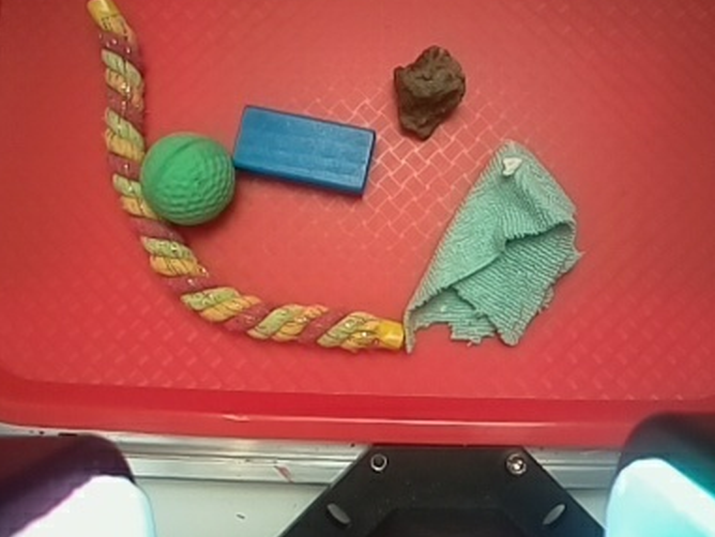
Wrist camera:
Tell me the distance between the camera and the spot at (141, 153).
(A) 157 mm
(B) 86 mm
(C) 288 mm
(C) 288 mm
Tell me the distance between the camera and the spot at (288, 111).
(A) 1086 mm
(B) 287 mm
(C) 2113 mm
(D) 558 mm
(B) 287 mm
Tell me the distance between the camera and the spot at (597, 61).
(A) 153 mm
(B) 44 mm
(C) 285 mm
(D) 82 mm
(C) 285 mm
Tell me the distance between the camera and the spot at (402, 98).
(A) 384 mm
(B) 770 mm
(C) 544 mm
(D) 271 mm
(D) 271 mm
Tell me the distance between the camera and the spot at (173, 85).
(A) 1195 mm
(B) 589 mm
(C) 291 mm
(C) 291 mm
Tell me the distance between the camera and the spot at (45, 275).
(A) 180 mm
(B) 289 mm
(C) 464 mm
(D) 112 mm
(B) 289 mm
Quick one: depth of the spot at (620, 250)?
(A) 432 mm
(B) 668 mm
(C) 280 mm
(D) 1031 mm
(C) 280 mm
